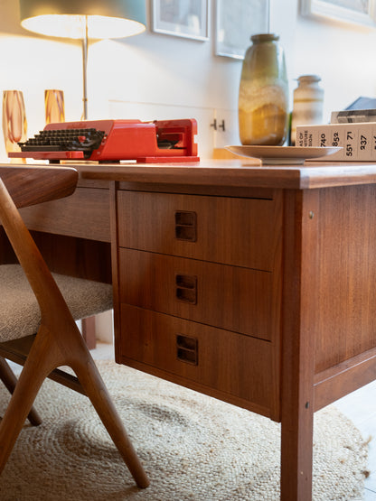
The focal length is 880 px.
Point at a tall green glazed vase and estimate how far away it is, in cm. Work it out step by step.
Position in the image: (263, 93)
Edges: (262, 144), (265, 33)
Size in the image = √((265 − 262)² + (144 − 33)²) = 111 px
True size ≈ 27.5 cm
Distance from the camera = focal length × true size ÷ size in the image = 880 × 27.5 ÷ 111 = 218.0 cm
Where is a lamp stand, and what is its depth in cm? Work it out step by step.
Position in the image: (85, 71)
Edges: (84, 119), (85, 15)
Size in the image = √((85 − 84)² + (119 − 15)²) = 104 px
True size ≈ 26.2 cm
Distance from the camera = focal length × true size ÷ size in the image = 880 × 26.2 ÷ 104 = 221.7 cm
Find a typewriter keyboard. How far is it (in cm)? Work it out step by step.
Position in the image: (64, 141)
Edges: (18, 143), (102, 138)
Size in the image = √((102 − 18)² + (143 − 138)²) = 84 px
True size ≈ 17.2 cm
Distance from the camera = focal length × true size ÷ size in the image = 880 × 17.2 ÷ 84 = 180.2 cm
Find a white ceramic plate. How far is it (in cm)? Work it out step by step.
Position in the image: (282, 153)
Edges: (226, 148), (341, 149)
Size in the image = √((341 − 226)² + (149 − 148)²) = 115 px
True size ≈ 19.6 cm
Distance from the camera = focal length × true size ÷ size in the image = 880 × 19.6 ÷ 115 = 150.0 cm
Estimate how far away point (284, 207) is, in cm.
140.3
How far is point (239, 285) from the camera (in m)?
1.47
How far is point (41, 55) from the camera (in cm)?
229.7
